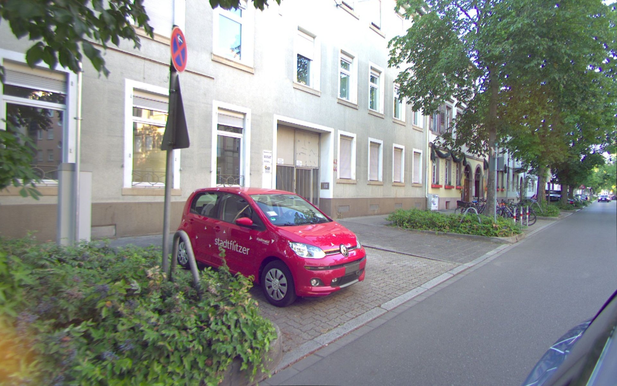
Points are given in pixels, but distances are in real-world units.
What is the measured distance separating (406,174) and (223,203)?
51.0ft

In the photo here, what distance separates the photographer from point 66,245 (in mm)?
4930

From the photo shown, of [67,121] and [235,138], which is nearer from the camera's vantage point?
[67,121]

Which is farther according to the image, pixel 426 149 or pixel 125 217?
pixel 426 149

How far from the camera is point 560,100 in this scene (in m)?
9.96

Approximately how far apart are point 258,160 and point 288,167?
4718 mm

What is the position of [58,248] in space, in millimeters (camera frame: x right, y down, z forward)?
(-3201, 743, 4157)

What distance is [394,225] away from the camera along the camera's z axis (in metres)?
12.0

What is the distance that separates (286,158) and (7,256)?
9.22m

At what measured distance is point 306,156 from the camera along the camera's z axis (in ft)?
44.5

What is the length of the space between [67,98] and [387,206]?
46.8 ft

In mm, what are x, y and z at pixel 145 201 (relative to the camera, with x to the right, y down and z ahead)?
(-4147, 293, 8298)

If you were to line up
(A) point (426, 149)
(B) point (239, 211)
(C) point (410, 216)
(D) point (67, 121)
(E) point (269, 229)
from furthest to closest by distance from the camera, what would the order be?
(A) point (426, 149) → (C) point (410, 216) → (D) point (67, 121) → (B) point (239, 211) → (E) point (269, 229)

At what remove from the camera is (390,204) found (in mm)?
17463

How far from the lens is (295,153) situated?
13.1m

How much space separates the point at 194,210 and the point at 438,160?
2069 centimetres

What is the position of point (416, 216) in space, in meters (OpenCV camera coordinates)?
(4.16, 0.97, 11.79)

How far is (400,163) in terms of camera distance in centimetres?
1861

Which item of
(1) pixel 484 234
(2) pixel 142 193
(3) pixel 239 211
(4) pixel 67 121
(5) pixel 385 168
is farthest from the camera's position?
(5) pixel 385 168

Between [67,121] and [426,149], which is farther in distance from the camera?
[426,149]

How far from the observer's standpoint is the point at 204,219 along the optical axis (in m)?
5.33

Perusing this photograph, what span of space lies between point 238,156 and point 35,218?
221 inches

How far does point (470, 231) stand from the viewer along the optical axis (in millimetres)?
10394
